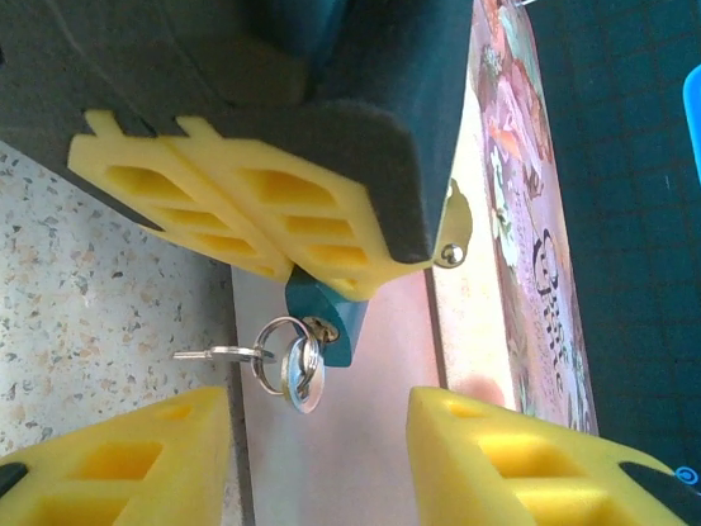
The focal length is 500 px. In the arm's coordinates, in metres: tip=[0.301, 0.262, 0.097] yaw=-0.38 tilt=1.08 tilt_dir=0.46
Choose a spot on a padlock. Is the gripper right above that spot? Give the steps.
Padlock: at (322, 304)
Going straight down, the gripper lands at: (92, 393)
Offset right in the image ≈ -0.002 m
Offset up in the image ≈ 0.019 m
Image right, in the arm's axes = (cos(yaw), sin(yaw)) = (cos(-0.38), sin(-0.38)) = (0.929, -0.371)
Image up, in the arm's axes = (-sin(yaw), cos(yaw)) = (0.371, 0.929)
Move = offset right × image right + offset up × image up = -0.002 × (0.929, -0.371) + 0.019 × (0.371, 0.929) = (0.005, 0.018) m
Target = tip + move = (0.301, 0.262) + (0.005, 0.018) = (0.306, 0.280) m
Length of the move = √(0.005² + 0.018²) = 0.019 m
Lined up (within 0.02 m)? 0.019 < 0.02, so yes
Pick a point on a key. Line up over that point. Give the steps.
Key: at (304, 377)
Going straight down, the gripper lands at: (92, 393)
Offset right in the image ≈ -0.004 m
Offset up in the image ≈ 0.006 m
Image right, in the arm's axes = (cos(yaw), sin(yaw)) = (cos(-0.38), sin(-0.38)) = (0.929, -0.371)
Image up, in the arm's axes = (-sin(yaw), cos(yaw)) = (0.371, 0.929)
Move = offset right × image right + offset up × image up = -0.004 × (0.929, -0.371) + 0.006 × (0.371, 0.929) = (-0.001, 0.007) m
Target = tip + move = (0.301, 0.262) + (-0.001, 0.007) = (0.300, 0.269) m
Length of the move = √((-0.001)² + 0.007²) = 0.007 m
Already lined up (within 0.02 m)? 0.007 < 0.02, so yes
